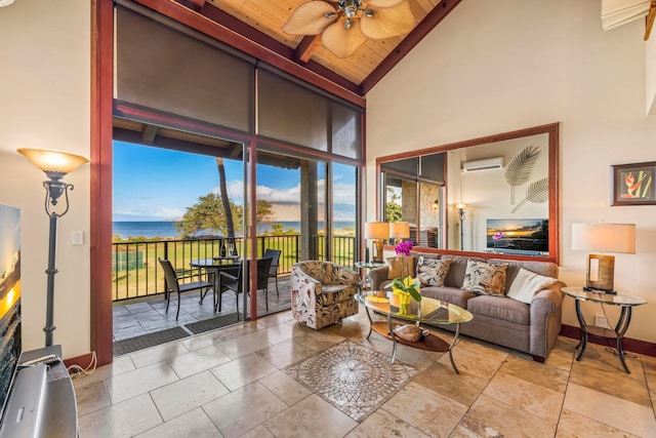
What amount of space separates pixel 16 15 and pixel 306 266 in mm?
3548

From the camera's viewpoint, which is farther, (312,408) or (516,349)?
(516,349)

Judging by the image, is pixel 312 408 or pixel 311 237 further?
pixel 311 237

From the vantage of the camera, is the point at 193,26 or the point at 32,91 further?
the point at 193,26

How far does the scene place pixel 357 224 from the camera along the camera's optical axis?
5.52 meters

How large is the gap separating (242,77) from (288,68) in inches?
31.1

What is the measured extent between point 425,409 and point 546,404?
909mm

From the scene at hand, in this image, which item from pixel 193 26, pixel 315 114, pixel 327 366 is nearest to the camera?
pixel 327 366

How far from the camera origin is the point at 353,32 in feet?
9.65

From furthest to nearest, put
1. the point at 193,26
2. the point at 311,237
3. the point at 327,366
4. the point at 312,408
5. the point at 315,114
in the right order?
the point at 311,237
the point at 315,114
the point at 193,26
the point at 327,366
the point at 312,408

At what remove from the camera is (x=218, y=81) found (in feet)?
11.5

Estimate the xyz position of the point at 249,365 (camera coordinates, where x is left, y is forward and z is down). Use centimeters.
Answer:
(72, 262, 135)

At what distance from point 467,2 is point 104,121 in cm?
494

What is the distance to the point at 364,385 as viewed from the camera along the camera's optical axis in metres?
2.32

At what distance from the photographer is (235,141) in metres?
3.65

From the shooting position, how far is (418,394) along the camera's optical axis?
220 cm

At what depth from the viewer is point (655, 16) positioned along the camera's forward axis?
2314mm

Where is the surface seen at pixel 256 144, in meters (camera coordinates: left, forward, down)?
(0.96, 3.85, -1.01)

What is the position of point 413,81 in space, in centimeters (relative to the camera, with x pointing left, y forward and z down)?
(-143, 476, -229)

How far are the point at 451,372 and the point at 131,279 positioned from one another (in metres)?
5.42

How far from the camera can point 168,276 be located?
377cm

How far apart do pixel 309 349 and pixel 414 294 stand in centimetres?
123

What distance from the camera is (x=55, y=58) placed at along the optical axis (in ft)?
8.02
